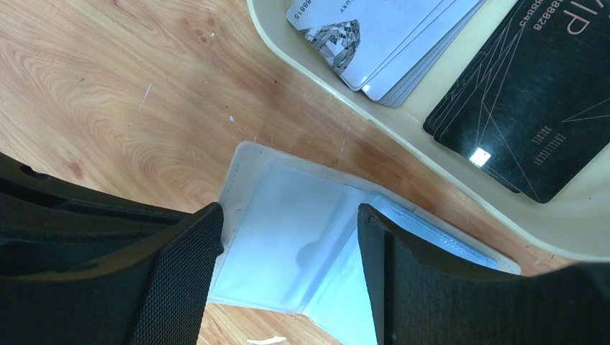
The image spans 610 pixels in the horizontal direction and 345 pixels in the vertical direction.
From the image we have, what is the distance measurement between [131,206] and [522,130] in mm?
172

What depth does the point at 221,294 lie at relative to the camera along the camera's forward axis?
0.171m

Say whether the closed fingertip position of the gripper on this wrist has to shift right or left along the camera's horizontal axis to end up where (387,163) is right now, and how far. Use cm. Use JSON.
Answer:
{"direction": "right", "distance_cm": 5.2}

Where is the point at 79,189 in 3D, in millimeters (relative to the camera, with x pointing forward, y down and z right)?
(125, 8, -91)

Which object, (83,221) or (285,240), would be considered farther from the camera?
(285,240)

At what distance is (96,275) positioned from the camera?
6.3 centimetres

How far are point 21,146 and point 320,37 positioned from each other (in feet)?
0.974

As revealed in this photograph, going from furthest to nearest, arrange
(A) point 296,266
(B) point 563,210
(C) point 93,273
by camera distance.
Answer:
(A) point 296,266
(B) point 563,210
(C) point 93,273

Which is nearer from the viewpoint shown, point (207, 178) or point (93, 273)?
point (93, 273)

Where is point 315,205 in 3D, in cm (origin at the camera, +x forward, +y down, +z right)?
(16.0, 1.8, 0.7)

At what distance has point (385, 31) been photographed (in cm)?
14.1

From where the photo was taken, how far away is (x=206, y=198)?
21.6 centimetres

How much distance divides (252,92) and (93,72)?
0.135m

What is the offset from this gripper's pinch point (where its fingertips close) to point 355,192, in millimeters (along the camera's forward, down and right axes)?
(11, -8, 34)

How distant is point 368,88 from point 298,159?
4.8 centimetres

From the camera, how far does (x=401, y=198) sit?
0.547 ft

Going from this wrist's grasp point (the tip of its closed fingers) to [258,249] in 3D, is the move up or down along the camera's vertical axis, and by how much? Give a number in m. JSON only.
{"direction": "down", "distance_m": 0.022}

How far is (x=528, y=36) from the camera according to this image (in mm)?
125

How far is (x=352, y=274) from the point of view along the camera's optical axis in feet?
0.580

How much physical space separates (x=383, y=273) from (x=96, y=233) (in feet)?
0.331

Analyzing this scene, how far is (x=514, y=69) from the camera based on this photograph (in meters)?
0.129

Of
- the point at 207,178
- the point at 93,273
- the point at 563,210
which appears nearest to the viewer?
the point at 93,273

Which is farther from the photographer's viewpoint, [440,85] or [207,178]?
[207,178]

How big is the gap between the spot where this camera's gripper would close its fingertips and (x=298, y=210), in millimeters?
11

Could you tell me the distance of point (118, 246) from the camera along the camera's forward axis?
0.119m

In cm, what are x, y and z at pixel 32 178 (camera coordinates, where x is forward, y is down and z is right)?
(11.3, 0.3, -9.9)

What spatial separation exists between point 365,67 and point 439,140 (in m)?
0.050
